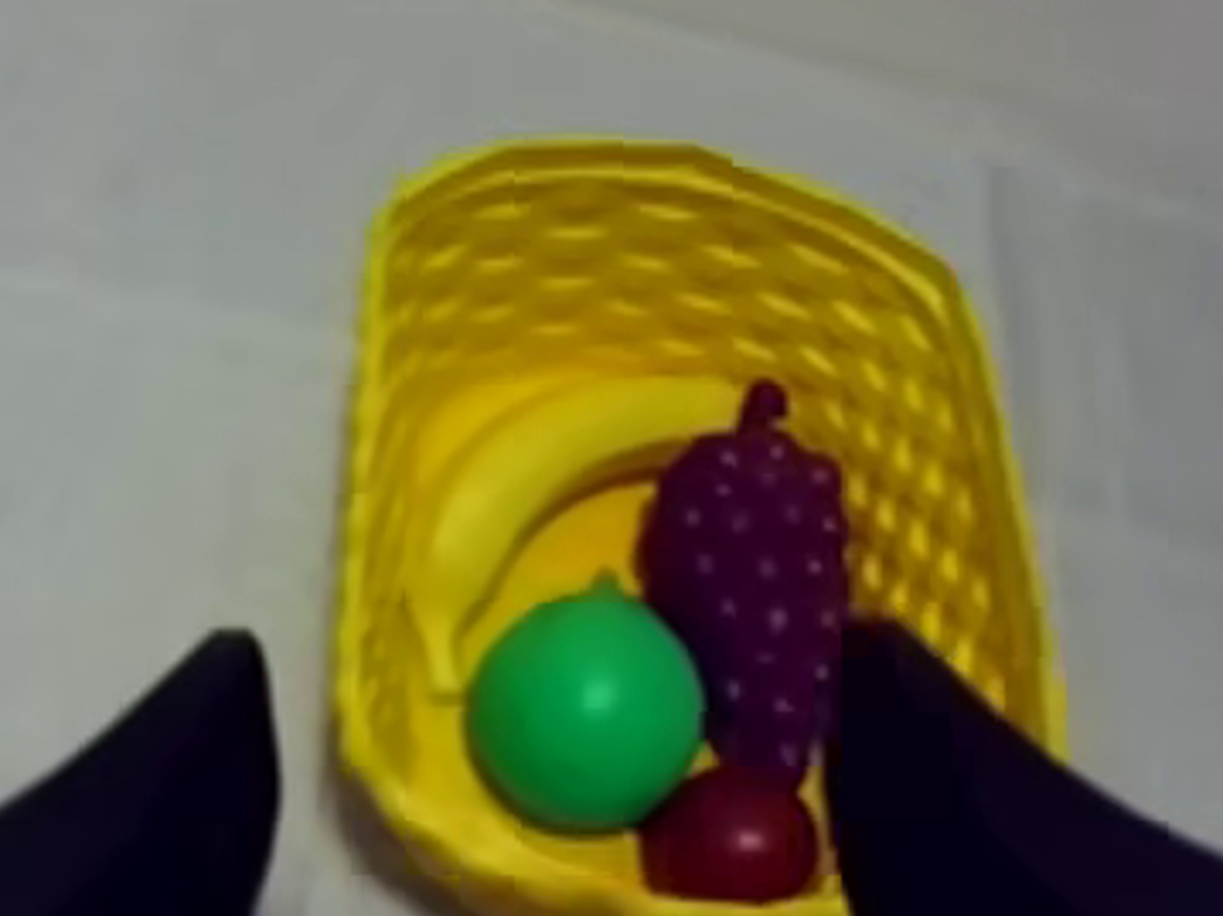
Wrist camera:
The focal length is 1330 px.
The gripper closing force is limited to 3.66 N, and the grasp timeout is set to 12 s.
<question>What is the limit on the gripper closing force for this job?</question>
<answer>3.66 N</answer>
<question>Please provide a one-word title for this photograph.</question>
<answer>Fruit</answer>
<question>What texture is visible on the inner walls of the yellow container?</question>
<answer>A woven, basket-like texture</answer>
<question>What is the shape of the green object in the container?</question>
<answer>The green object is round, with a small tip on top.</answer>
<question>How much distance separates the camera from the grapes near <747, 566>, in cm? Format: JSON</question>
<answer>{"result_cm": 37}</answer>
